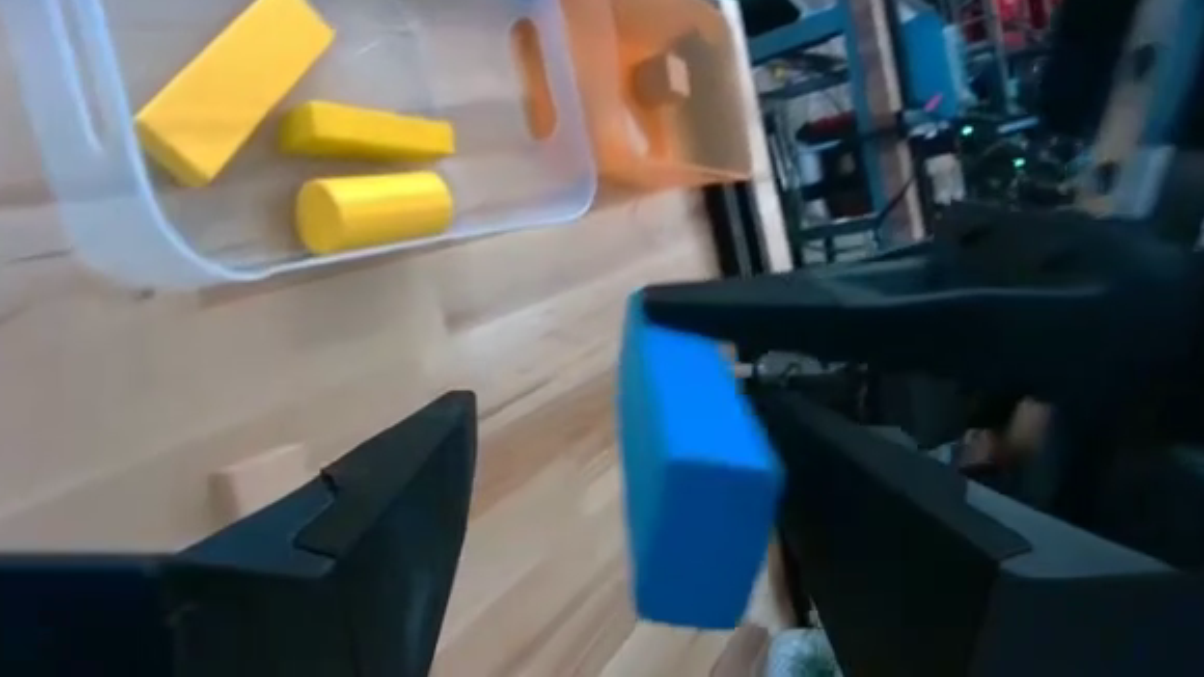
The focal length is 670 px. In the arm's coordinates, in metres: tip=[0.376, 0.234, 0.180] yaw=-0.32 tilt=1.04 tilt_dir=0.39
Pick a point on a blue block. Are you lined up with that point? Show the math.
Blue block: at (694, 478)
Spot straight below the gripper: (149, 455)
Offset right in the image ≈ -0.023 m (measured in the arm's xy plane; from this camera angle, the point appears right of the landing spot)
Offset up in the image ≈ -0.009 m
Image right, in the arm's axes = (cos(yaw), sin(yaw)) = (cos(-0.32), sin(-0.32)) = (0.949, -0.315)
Image up, in the arm's axes = (-sin(yaw), cos(yaw)) = (0.315, 0.949)
Move = offset right · image right + offset up · image up = -0.023 · (0.949, -0.315) + (-0.009) · (0.315, 0.949) = (-0.025, -0.001) m
Target = tip + move = (0.376, 0.234) + (-0.025, -0.001) = (0.351, 0.233) m
Length of the move = √((-0.025)² + (-0.001)²) = 0.025 m
Lined up (within 0.02 m)? 0.025 ≥ 0.02, so no
